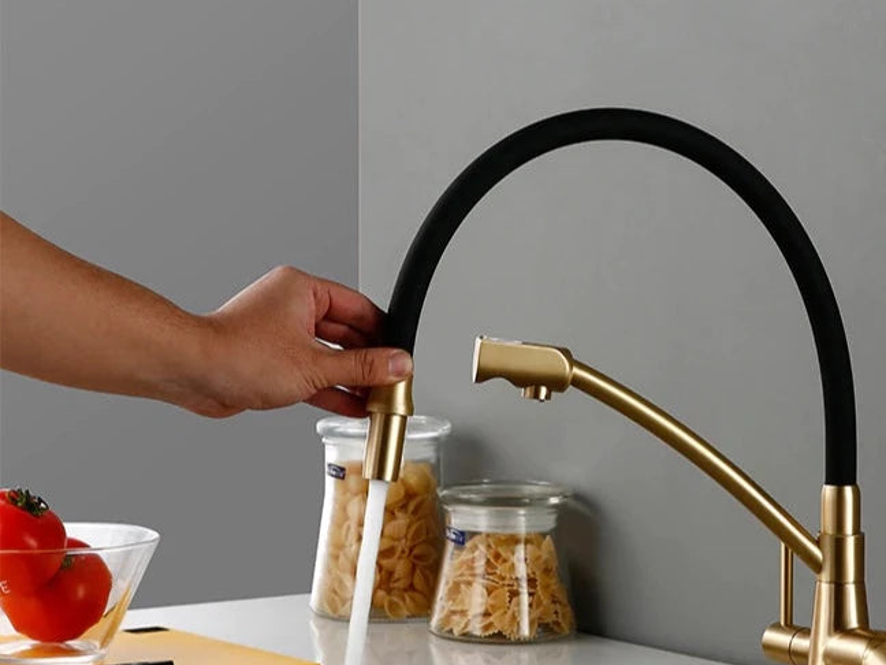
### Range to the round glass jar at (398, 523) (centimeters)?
260.9 cm

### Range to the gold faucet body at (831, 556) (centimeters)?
204.9 cm

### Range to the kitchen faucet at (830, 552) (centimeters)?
205.0 cm

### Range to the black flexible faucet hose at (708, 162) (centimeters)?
205.3 cm

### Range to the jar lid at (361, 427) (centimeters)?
261.4 cm

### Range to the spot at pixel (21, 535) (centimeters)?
224.8 cm

